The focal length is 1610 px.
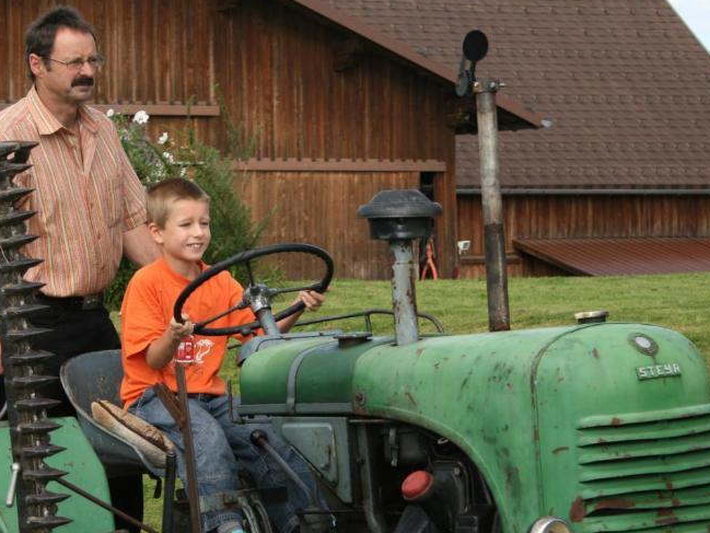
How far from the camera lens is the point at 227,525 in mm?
4575

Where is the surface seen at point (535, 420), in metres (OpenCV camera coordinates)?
(0.42, 0.36, 3.76)

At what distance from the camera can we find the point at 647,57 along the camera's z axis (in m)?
30.1

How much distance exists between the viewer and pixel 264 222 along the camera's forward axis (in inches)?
632

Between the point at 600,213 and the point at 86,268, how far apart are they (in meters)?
22.5

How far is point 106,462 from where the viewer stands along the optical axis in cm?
480

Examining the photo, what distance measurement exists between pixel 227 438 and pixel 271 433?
0.20 m

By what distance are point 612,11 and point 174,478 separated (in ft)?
90.1

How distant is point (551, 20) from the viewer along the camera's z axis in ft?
100.0

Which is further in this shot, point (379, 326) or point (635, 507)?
point (379, 326)

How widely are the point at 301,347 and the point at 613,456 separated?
3.97 ft

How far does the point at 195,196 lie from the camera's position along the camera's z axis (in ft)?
16.7

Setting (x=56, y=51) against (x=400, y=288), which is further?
(x=56, y=51)

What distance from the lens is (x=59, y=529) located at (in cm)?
437

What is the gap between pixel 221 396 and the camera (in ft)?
16.4

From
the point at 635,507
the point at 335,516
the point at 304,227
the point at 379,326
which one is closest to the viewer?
the point at 635,507

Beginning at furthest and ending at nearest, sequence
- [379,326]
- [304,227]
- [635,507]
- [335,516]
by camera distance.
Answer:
[304,227] > [379,326] > [335,516] > [635,507]

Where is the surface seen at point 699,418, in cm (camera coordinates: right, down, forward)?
(83, 37, 391)

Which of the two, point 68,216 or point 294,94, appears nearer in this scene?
point 68,216

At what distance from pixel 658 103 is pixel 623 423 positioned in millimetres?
26050

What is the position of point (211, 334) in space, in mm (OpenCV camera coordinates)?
(-438, 208, 4920)

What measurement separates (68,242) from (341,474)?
145 centimetres

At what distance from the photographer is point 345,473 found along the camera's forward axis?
172 inches
